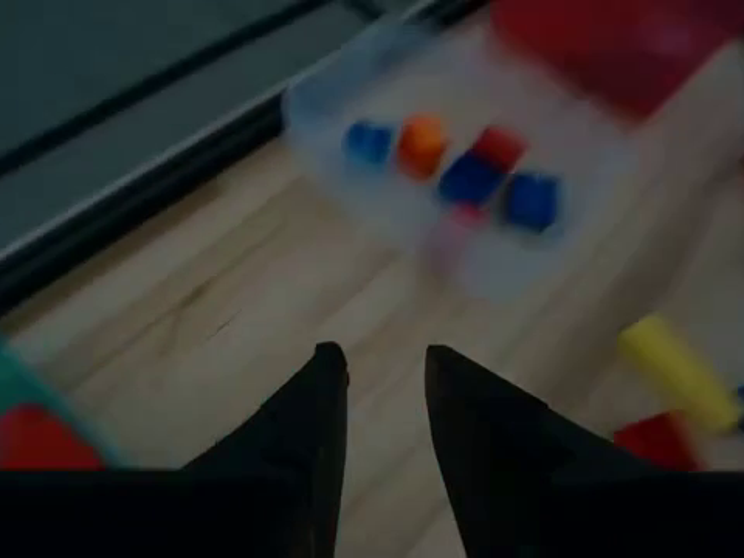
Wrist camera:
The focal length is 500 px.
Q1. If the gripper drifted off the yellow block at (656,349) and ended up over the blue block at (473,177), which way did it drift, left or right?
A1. left

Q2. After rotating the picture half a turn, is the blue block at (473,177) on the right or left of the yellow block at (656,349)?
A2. right

